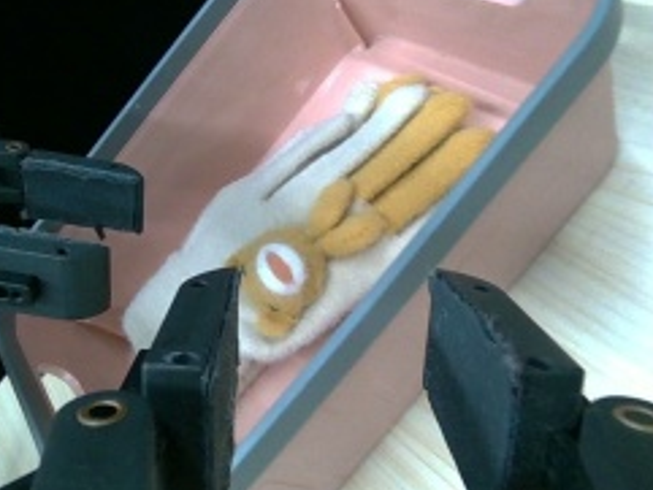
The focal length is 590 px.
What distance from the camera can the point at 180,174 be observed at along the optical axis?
332mm

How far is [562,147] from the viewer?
0.693 feet

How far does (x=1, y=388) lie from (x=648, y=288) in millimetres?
412

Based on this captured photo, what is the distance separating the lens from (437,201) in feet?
0.874

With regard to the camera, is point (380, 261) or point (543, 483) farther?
point (380, 261)

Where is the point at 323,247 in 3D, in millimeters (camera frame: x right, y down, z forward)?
(-2, 1, 262)

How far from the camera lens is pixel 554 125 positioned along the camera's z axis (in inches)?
7.44

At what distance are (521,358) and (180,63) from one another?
0.915 ft

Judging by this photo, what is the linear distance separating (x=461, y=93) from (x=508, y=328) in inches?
10.00

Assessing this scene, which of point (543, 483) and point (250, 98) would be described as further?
point (250, 98)

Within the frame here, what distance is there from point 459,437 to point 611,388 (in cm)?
16.5

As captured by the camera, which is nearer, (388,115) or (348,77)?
(388,115)

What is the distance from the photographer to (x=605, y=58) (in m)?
0.190

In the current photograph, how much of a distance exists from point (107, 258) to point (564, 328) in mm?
174

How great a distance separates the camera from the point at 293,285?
9.74 inches

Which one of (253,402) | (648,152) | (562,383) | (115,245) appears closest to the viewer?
(562,383)

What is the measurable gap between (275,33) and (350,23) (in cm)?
4.6

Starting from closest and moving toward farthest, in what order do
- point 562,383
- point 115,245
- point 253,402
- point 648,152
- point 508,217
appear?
point 562,383 → point 508,217 → point 648,152 → point 253,402 → point 115,245

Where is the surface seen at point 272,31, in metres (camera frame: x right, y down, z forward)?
(-0.030, -0.117, 0.325)

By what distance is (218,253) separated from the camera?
273 millimetres

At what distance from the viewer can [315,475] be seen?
0.223m

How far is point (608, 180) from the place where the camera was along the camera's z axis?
10.02 inches

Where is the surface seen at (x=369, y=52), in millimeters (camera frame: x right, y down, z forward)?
(24, -112, 353)
